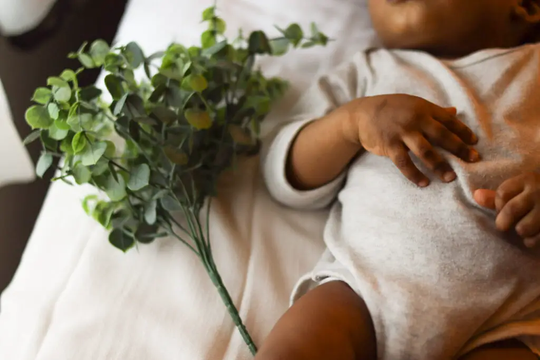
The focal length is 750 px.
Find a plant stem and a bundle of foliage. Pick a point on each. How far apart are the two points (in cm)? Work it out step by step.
Plant stem: at (231, 307), depth ≈ 46.5 cm
Bundle of foliage: at (162, 133), depth ≈ 46.7 cm
Difference across the image ≈ 11.6 cm
Depth difference = 46.7 - 46.5 = 0.2 cm
Total distance = √(difference across the image² + depth difference²) = √(11.6² + 0.2²) = 11.6 cm
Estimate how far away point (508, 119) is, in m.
0.486
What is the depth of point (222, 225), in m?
0.513
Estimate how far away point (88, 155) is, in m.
0.439
